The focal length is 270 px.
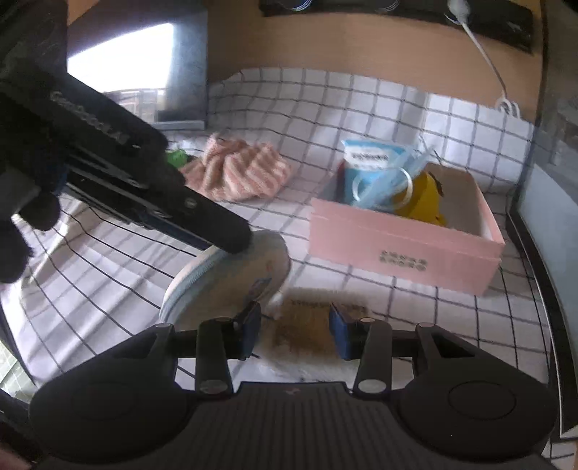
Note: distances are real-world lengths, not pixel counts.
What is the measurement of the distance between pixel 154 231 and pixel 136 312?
144 mm

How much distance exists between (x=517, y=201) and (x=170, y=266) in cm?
48.8

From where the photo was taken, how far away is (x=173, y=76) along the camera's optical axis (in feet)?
1.389

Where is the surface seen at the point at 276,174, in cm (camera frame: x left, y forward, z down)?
(2.5, 40.5, -10.3)

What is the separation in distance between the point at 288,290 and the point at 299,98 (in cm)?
37.9

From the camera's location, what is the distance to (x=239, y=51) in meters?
0.479

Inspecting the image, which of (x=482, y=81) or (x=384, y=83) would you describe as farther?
(x=384, y=83)

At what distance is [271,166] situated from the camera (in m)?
0.419

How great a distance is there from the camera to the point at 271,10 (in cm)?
38.8

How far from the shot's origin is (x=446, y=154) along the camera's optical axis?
0.370 m

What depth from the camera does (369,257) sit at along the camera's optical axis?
268mm

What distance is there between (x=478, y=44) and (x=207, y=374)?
1.421ft

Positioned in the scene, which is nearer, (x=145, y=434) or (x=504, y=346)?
(x=145, y=434)

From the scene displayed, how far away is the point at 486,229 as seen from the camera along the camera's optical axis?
24.4 cm

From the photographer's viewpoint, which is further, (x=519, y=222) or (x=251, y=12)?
(x=251, y=12)

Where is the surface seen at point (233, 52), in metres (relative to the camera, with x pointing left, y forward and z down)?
(0.131, 0.485, -0.416)

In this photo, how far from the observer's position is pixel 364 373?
0.062m
